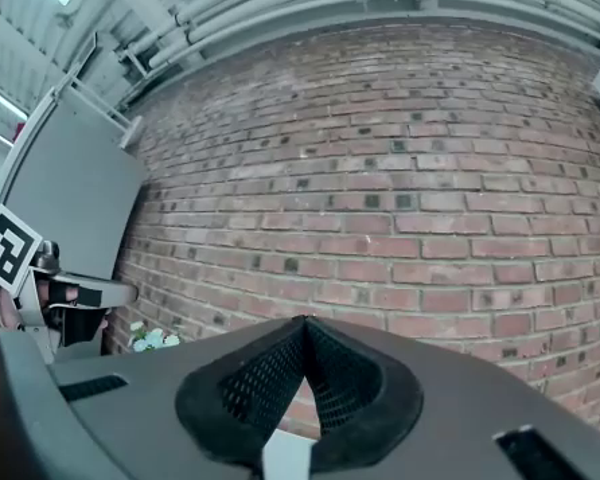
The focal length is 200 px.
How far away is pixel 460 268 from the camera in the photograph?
379 millimetres

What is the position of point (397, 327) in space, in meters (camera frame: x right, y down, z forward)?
(0.207, 0.191, 0.398)

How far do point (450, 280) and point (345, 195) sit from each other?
1.064ft

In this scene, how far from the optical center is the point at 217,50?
3.515ft

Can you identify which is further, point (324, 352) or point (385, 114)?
point (385, 114)

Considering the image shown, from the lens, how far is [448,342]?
0.351m

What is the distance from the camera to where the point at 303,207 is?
54.6cm

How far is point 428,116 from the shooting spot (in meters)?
0.486

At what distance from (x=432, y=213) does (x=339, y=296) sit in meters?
0.297

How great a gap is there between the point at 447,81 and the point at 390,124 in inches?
12.58

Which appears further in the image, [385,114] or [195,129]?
[195,129]

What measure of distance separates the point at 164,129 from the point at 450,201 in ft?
4.691

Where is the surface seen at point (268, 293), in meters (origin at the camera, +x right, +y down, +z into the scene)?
(-0.081, 0.138, 0.516)

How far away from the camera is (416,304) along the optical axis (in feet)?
1.299

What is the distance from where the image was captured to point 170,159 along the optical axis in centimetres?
86.0

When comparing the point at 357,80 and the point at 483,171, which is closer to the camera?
the point at 483,171

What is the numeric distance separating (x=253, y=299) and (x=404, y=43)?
1.170 m

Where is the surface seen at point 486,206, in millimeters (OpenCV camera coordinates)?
(452, -73, 382)

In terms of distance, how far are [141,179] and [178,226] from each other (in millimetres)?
354

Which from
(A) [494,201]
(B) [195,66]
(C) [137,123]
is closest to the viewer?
(A) [494,201]

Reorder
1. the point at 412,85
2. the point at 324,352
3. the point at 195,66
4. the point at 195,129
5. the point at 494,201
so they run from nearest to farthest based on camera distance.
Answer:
the point at 324,352
the point at 494,201
the point at 412,85
the point at 195,129
the point at 195,66

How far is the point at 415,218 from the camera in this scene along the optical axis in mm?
440

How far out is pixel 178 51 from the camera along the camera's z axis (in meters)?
0.966
